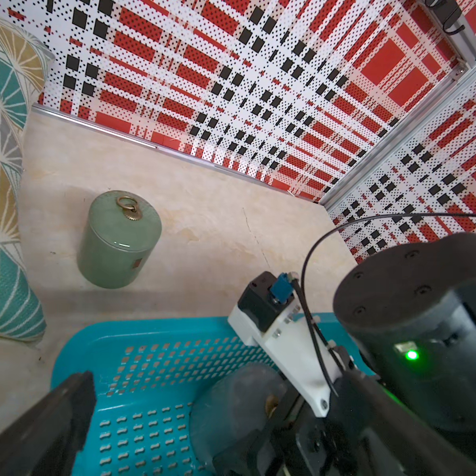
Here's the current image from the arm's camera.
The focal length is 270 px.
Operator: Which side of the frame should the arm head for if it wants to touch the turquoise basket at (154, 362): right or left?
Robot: Left
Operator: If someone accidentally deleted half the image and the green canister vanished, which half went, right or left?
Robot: Left
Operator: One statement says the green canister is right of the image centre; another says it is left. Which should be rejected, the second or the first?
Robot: The first
